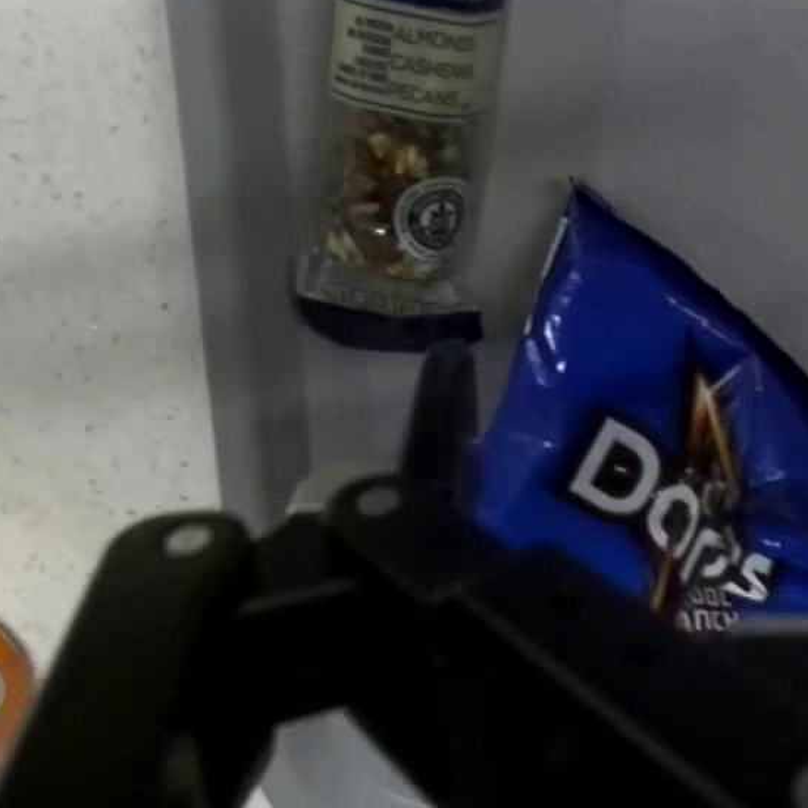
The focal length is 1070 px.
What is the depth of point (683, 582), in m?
0.240
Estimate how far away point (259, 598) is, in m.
0.106
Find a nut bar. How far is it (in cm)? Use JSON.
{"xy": [419, 43], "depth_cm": 22.6}
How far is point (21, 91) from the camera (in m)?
0.259
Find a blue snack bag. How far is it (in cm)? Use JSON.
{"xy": [694, 398], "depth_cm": 23.3}
